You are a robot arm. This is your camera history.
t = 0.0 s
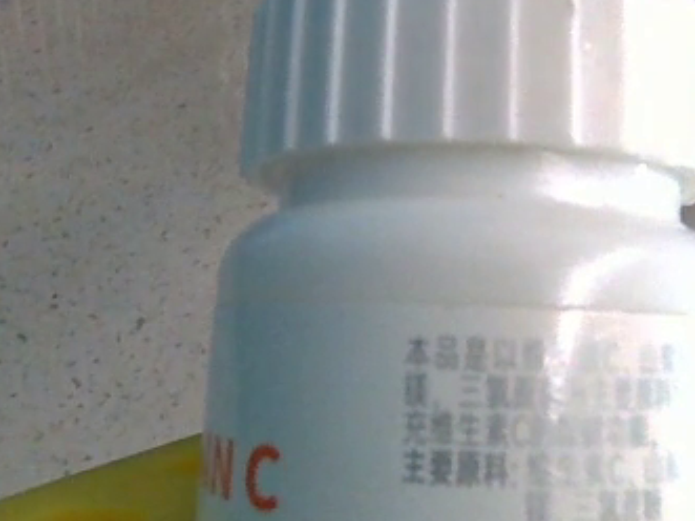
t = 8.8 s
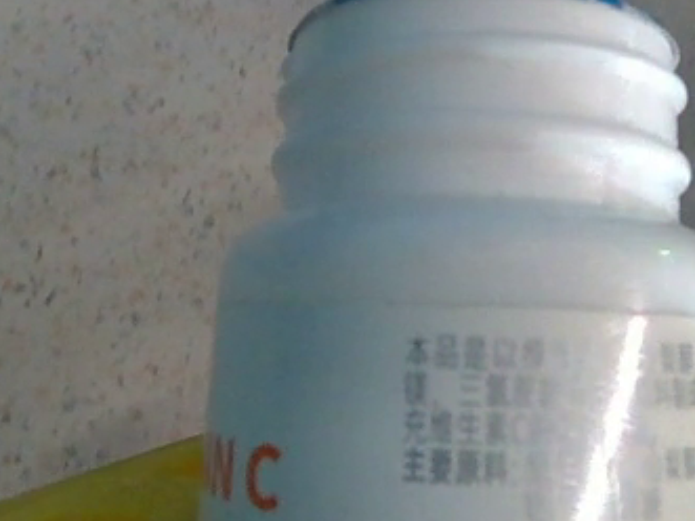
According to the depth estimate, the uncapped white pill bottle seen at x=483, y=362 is 2.2 inches from the camera.
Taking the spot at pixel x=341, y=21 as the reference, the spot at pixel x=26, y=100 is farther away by 7.6 inches.
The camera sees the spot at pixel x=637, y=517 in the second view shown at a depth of 2.2 inches.
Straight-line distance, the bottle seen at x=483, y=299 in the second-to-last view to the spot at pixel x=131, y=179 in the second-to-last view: 16.7 inches.
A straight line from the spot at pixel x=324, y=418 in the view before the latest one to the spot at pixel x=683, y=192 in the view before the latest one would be 1.4 inches long.
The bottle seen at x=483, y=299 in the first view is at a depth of 2.1 inches.
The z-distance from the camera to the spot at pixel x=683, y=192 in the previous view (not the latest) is 2.5 inches.
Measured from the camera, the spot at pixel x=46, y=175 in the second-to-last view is 17.8 inches away.
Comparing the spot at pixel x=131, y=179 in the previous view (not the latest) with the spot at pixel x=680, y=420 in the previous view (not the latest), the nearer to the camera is the spot at pixel x=680, y=420 in the previous view (not the latest).
